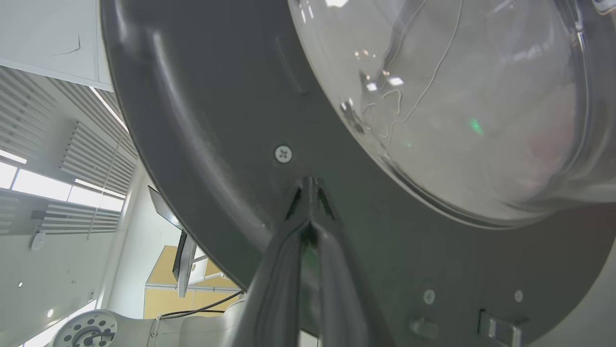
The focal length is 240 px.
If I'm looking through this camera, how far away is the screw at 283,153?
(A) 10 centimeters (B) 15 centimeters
(A)
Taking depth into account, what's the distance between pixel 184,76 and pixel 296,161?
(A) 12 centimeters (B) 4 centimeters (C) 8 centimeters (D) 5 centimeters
(D)
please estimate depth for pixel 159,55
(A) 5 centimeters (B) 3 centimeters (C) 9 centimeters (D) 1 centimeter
(C)
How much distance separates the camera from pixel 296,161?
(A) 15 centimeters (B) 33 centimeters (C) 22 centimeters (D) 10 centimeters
(D)
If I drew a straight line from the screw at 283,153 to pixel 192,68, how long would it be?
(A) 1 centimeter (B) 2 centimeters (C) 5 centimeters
(C)
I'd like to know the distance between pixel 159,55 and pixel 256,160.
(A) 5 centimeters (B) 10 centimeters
(A)
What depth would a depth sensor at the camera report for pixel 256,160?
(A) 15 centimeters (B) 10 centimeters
(B)
